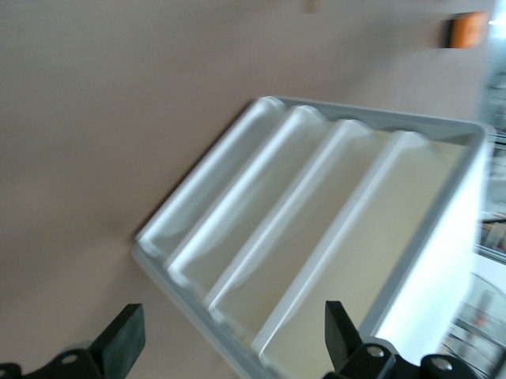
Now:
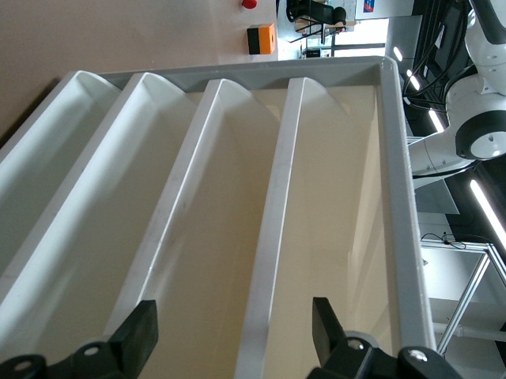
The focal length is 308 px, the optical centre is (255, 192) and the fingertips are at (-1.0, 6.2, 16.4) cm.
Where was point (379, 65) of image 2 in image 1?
[475, 133]
